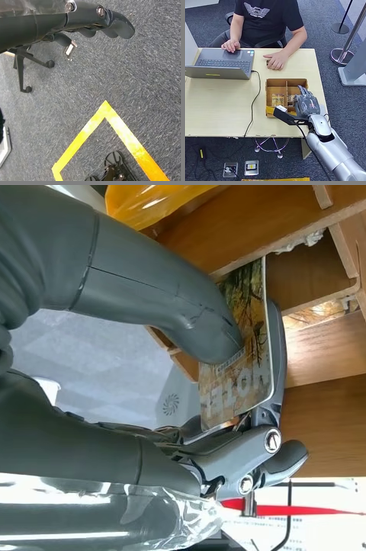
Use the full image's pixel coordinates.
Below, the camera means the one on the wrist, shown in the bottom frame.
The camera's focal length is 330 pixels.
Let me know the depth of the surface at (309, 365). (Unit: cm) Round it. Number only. 21
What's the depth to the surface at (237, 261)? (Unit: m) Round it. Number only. 0.13
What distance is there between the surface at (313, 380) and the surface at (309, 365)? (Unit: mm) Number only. 15
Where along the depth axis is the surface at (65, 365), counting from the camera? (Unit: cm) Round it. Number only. 275
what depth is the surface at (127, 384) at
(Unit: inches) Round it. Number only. 116
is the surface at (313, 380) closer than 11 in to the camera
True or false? True
